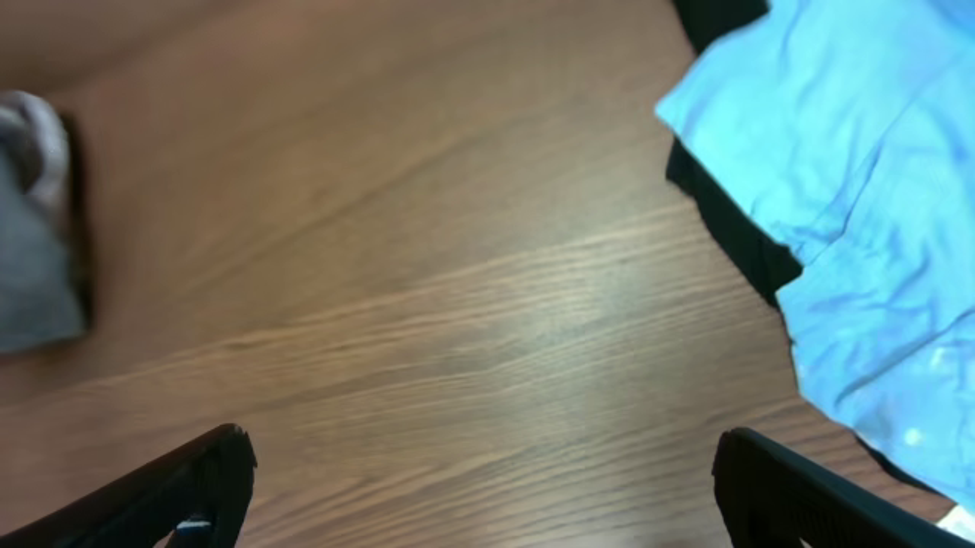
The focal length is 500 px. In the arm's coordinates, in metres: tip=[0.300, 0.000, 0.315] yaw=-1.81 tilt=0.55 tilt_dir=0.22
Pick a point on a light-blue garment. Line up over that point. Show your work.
Light-blue garment: pixel (817, 108)
Where the gripper would land: (590, 338)
Gap right in the image ~ 0.163 m
Gap up in the image ~ 0.167 m
Image right, in the arm's axes = (cos(yaw), sin(yaw)) = (cos(-1.81), sin(-1.81)) = (-0.237, -0.972)
Image up, in the arm's axes = (-sin(yaw), cos(yaw)) = (0.972, -0.237)
Move = gap right * image right + gap up * image up = 0.163 * (-0.237, -0.972) + 0.167 * (0.972, -0.237) = (0.124, -0.198) m
Goal = tip + move = (0.300, 0.000) + (0.124, -0.198) = (0.424, -0.198) m
Length of the move = sqrt(0.124**2 + (-0.198)**2) = 0.234 m
Lined up before moving (within 0.02 m)? 0.234 >= 0.02, so no
